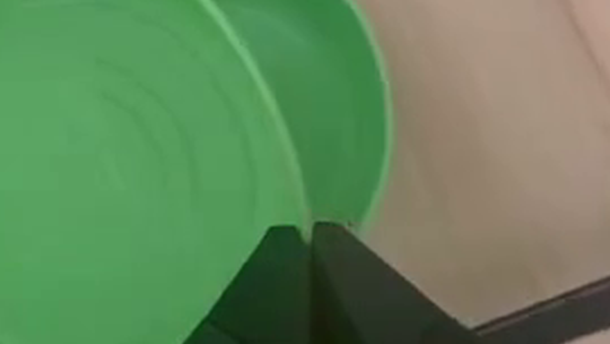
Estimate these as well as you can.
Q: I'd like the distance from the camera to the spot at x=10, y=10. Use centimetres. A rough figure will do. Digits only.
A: 14
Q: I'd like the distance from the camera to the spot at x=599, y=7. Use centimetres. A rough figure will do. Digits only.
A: 38
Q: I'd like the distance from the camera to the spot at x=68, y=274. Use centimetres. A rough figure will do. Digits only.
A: 15
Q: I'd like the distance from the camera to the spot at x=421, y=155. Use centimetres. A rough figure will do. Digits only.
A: 25
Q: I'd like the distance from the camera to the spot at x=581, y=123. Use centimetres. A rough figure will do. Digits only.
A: 24
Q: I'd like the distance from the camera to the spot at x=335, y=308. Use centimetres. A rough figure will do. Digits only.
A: 8
